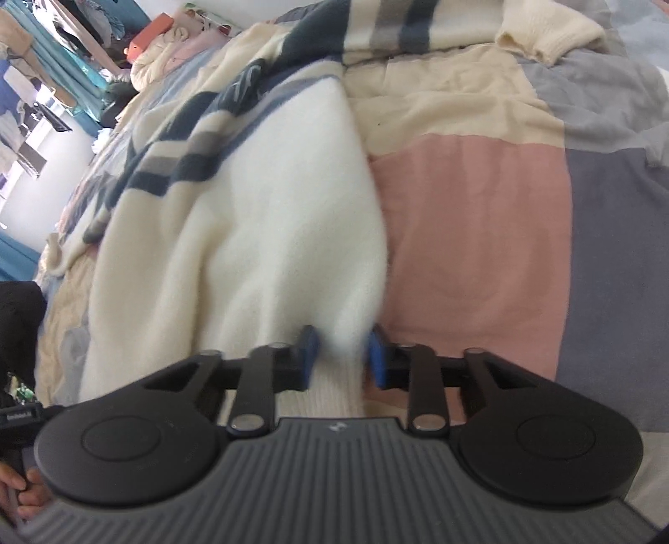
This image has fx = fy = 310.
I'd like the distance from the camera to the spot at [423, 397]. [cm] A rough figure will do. 7cm
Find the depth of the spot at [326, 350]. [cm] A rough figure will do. 13cm
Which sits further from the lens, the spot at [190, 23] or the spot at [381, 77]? The spot at [190, 23]
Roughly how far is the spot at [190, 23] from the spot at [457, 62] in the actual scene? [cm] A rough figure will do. 214cm
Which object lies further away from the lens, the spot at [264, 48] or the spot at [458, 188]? The spot at [264, 48]
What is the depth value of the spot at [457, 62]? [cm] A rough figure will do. 25cm
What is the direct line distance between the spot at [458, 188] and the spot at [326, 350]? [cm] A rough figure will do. 13cm
